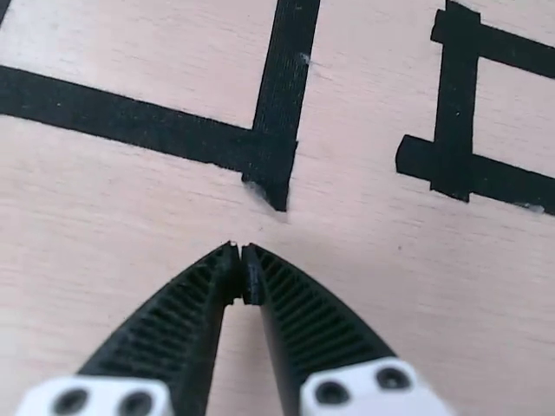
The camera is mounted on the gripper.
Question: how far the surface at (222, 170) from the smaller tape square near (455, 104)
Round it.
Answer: approximately 0.11 m

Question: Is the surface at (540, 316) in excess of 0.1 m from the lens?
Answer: yes

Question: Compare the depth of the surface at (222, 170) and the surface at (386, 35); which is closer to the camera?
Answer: the surface at (222, 170)

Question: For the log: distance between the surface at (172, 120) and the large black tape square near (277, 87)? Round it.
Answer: approximately 0.05 m

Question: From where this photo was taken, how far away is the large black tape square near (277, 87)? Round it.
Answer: approximately 0.16 m

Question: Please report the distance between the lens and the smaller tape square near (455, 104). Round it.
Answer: approximately 0.18 m

